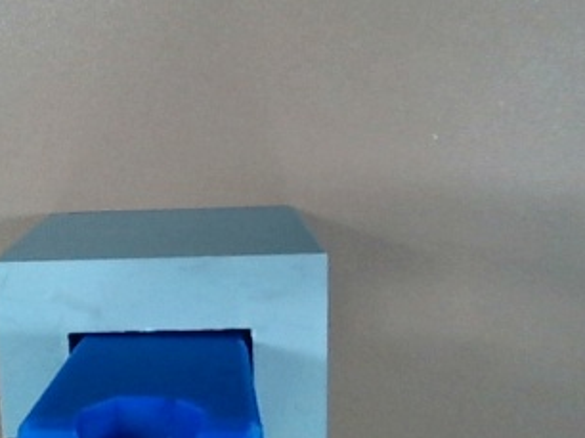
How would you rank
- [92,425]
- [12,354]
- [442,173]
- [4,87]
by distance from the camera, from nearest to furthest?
[92,425], [12,354], [4,87], [442,173]

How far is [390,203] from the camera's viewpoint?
278 millimetres

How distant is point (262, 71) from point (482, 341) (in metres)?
0.132

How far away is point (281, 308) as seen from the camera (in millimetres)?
198

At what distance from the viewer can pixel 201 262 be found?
7.64 inches

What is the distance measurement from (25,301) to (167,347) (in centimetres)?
4.0

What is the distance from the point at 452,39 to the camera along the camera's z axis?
270 millimetres

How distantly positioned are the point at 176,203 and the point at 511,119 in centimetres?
12.5

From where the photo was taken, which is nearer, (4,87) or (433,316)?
(4,87)

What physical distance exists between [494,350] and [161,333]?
0.490 ft

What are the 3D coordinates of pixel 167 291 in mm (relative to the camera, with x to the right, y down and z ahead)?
(-34, 19, 194)

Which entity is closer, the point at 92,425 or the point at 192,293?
the point at 92,425

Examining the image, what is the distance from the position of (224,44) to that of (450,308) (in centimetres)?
13.0

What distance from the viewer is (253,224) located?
0.239 m

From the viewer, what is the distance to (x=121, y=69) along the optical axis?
0.256m

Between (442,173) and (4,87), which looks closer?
(4,87)

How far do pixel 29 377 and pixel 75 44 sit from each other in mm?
121

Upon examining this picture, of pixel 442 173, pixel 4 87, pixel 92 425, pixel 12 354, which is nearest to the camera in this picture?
pixel 92 425

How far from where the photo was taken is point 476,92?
27.4cm

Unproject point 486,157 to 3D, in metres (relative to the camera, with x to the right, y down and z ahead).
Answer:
(0.070, -0.022, 0.279)

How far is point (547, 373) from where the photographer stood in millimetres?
298

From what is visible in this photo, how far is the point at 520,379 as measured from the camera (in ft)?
0.973

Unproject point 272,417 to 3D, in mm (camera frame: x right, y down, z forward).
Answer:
(-6, 54, 201)
